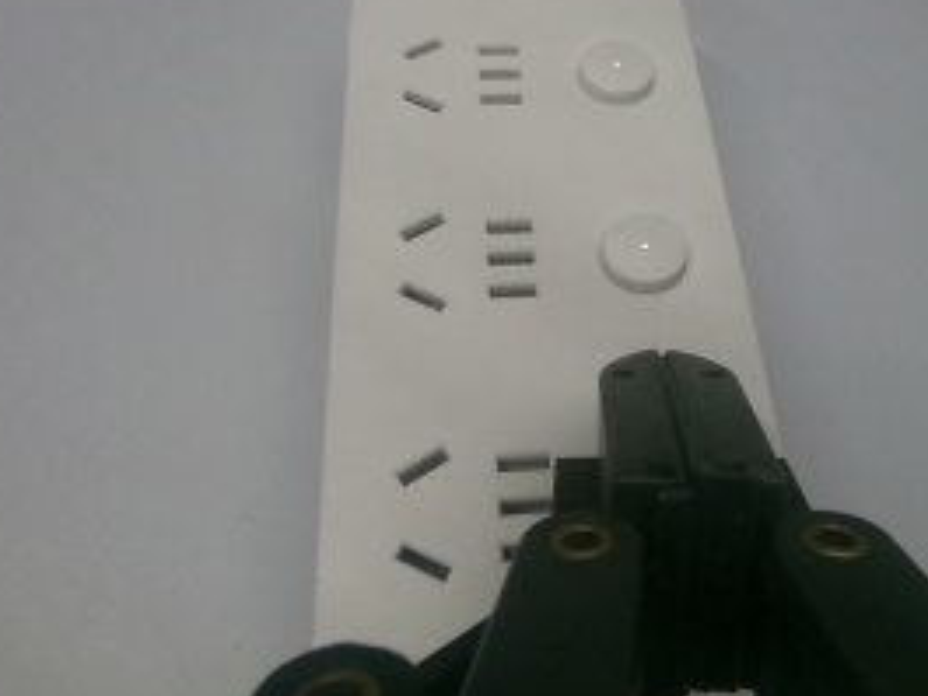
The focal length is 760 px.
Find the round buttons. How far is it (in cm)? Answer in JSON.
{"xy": [642, 253], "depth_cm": 12.5}
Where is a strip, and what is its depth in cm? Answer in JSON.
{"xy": [520, 250], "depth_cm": 12.5}
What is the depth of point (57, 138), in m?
0.167
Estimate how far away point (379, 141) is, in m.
0.133
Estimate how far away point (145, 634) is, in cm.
12.3
